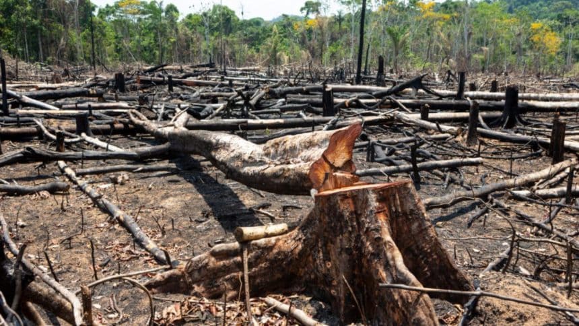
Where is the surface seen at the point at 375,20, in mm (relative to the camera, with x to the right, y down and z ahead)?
(9807, -16268, 53906)

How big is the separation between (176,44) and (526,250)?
43.2 metres

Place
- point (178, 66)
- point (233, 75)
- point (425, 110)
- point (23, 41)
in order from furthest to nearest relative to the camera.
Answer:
point (23, 41) > point (178, 66) > point (233, 75) > point (425, 110)

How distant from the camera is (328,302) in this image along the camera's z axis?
3.18 m

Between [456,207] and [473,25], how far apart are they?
207ft

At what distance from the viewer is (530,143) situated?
8.80 metres

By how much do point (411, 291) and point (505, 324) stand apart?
684 millimetres

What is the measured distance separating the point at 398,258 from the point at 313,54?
34.4m

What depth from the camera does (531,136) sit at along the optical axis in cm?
910

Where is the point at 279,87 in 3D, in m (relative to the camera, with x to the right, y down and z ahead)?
(-0.34, -2.47, 15.40)

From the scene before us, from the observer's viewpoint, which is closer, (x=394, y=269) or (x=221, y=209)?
(x=394, y=269)

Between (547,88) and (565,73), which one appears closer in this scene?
(547,88)

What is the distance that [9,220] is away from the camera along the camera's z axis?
16.4 ft

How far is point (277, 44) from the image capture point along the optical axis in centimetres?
3981

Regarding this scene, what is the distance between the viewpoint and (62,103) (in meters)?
13.0

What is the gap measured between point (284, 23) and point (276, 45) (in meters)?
34.9

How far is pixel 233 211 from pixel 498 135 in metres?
6.29

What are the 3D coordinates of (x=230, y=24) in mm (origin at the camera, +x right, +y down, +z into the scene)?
(-9286, -21809, 74375)

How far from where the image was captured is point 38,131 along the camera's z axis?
9094mm

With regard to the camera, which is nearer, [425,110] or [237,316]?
[237,316]

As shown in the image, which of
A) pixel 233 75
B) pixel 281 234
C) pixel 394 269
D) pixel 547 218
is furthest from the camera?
pixel 233 75

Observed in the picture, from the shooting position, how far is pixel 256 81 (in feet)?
71.0

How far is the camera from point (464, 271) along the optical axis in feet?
10.8
